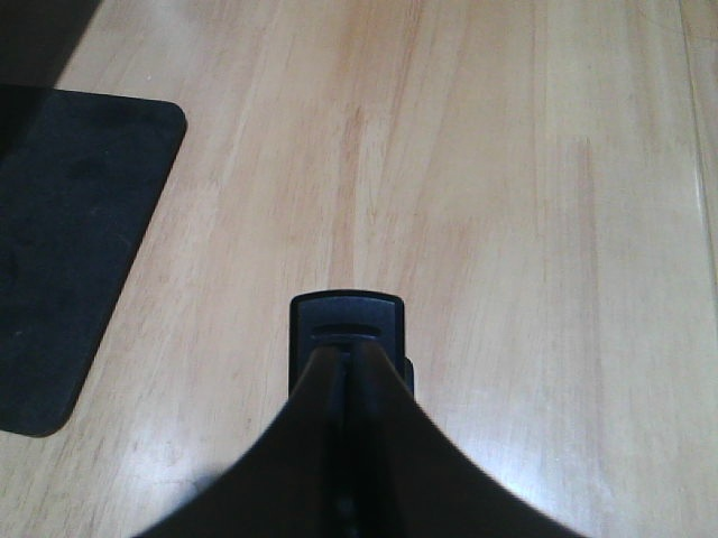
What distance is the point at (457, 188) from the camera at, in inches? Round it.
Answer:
11 in
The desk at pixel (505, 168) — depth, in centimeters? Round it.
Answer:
27 cm
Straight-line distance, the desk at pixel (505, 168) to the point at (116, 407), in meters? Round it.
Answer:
0.21 m
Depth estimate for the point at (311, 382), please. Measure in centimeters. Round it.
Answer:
10 cm
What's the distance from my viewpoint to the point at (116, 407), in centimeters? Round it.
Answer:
24 cm
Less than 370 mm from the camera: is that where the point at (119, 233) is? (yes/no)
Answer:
yes
